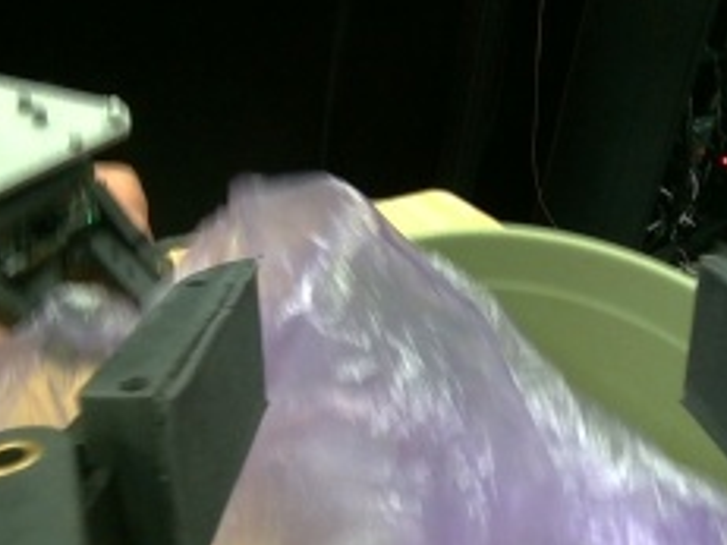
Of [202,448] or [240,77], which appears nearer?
[202,448]

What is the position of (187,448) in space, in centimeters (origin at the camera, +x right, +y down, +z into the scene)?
(-1.8, 1.8, 7.3)

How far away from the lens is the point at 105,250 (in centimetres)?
27.8

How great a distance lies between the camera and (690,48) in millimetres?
1470

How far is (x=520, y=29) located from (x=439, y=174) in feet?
1.43

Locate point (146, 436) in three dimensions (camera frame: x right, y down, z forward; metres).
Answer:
(-0.020, 0.016, 0.067)

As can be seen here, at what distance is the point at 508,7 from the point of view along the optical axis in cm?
157.4

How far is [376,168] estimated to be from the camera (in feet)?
5.90

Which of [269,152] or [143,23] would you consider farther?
[269,152]

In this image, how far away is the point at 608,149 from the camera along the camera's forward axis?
167.4cm

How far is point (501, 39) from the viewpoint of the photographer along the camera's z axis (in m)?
1.62

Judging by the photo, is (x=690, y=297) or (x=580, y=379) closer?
(x=690, y=297)

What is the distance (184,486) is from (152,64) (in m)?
1.44

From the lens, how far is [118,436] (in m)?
0.07

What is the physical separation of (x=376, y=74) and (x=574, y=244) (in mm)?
1374

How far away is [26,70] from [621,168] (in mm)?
1334

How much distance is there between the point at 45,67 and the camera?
128.7 centimetres
